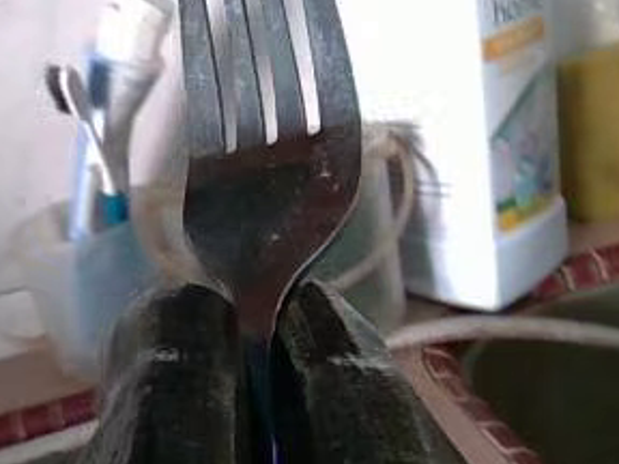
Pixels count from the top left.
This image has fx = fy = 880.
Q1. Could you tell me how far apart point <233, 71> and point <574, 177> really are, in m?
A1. 0.42 meters.

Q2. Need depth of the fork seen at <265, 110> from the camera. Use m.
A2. 0.11 meters.

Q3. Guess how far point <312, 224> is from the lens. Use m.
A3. 0.10 meters.

